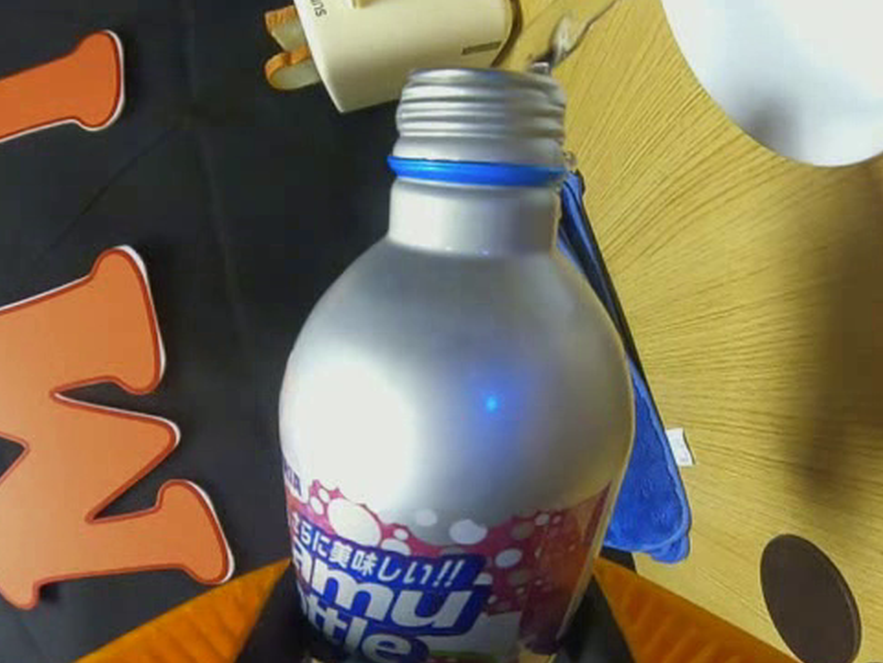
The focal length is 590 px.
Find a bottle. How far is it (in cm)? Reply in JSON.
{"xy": [459, 403], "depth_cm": 8.0}
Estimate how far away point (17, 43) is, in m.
0.44
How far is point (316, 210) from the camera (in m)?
0.54
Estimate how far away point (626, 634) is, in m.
0.10
